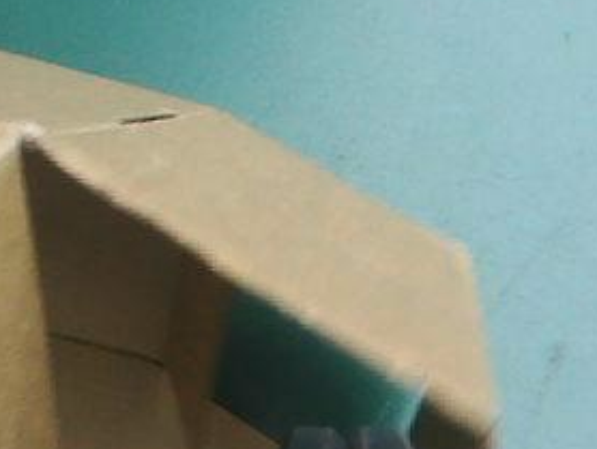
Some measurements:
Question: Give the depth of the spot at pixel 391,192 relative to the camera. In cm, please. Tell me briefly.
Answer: Around 44cm.

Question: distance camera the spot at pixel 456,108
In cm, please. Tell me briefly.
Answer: I'd estimate 46cm.

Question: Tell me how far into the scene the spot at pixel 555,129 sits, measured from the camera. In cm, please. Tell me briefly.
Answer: I'd estimate 45cm.

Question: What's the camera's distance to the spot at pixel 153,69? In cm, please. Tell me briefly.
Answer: The camera is 45cm from the spot at pixel 153,69.

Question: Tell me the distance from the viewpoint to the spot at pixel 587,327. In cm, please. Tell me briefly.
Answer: The depth is 42cm.

